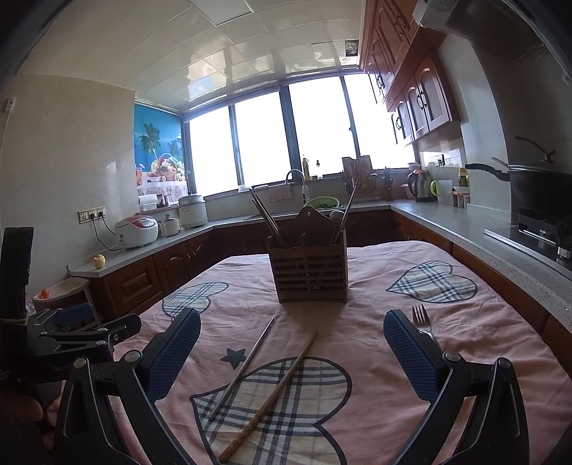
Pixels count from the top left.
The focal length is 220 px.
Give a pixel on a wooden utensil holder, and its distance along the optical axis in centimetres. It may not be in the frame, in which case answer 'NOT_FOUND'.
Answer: (309, 273), 39.1cm
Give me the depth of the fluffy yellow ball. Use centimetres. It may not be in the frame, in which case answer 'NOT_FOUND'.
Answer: NOT_FOUND
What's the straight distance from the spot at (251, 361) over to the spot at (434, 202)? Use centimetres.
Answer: That's roughly 140.0cm.
